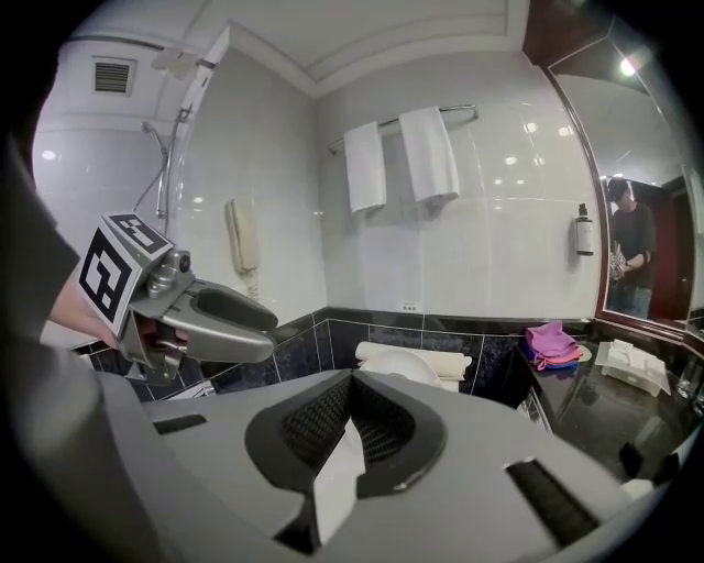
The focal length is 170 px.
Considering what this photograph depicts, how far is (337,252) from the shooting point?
28.98 inches

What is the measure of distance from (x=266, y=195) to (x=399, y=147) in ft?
1.723

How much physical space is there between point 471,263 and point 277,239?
2.221ft

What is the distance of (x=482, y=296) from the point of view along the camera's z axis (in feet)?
1.578

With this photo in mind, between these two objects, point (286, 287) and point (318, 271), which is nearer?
point (286, 287)

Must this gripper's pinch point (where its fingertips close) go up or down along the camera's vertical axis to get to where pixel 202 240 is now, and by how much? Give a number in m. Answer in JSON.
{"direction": "up", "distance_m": 0.178}

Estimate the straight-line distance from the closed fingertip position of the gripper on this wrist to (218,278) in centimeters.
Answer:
47.0

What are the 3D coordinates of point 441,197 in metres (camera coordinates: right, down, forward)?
(0.257, -0.262, 0.419)

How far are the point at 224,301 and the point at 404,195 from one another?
62.0 cm

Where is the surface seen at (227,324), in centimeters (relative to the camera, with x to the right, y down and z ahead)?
(-10.8, 3.3, 12.2)

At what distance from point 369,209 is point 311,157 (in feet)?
1.486

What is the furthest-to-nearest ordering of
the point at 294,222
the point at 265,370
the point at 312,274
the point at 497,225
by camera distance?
the point at 312,274 > the point at 294,222 > the point at 265,370 > the point at 497,225

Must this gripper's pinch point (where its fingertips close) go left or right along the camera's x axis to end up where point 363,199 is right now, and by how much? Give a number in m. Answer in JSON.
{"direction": "right", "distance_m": 0.042}

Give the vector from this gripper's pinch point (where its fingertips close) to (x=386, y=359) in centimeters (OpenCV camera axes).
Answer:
(11.1, 17.1, 38.4)

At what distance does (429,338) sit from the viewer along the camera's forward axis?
595 mm

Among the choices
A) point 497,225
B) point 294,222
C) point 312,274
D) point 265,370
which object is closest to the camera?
point 497,225

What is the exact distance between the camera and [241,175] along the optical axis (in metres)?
0.413

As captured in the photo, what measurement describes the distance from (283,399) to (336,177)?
81.6 cm

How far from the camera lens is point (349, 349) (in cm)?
79.7

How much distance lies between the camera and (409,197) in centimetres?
54.1

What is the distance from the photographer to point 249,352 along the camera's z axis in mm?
124

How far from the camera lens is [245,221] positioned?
0.399m

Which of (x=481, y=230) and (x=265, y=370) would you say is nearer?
(x=481, y=230)

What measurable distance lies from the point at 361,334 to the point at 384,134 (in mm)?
867

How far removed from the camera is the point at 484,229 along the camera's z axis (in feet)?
1.452

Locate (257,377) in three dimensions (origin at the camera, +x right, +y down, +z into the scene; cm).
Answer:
(-32.5, 30.9, 48.3)

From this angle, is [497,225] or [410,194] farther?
[410,194]
